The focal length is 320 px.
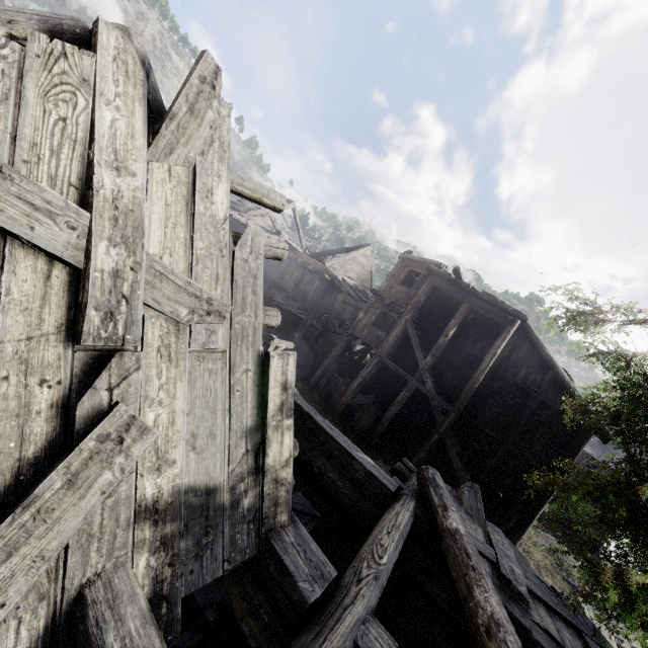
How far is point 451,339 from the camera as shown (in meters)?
18.3

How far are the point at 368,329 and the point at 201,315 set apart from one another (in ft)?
52.5

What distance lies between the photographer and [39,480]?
1969 mm

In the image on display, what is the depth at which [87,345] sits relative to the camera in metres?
2.24

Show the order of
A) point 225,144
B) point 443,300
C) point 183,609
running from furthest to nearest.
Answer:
point 443,300
point 183,609
point 225,144

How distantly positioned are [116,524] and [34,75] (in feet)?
10.2

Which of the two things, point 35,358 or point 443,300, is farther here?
point 443,300

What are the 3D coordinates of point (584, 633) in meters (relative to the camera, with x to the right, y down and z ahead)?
(4.10, 4.87, 5.10)

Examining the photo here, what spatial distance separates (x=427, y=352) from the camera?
1889 cm

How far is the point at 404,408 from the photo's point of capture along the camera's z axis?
739 inches

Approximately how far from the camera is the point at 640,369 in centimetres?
811

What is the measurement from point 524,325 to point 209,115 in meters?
18.1

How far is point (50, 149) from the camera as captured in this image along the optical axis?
2.20 metres

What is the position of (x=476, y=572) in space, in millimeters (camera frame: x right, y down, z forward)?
(1885, 3075, 4008)

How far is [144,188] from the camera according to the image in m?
2.60

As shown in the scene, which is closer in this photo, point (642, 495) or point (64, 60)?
point (64, 60)

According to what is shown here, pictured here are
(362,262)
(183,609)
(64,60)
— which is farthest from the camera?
(362,262)

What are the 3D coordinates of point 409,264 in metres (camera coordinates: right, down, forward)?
(4.80, -3.32, 18.17)

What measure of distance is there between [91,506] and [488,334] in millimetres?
18801

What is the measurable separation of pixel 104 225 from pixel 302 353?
65.0 ft

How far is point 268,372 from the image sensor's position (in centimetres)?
333

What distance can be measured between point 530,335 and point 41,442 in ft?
63.1

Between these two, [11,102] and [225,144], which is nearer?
[11,102]
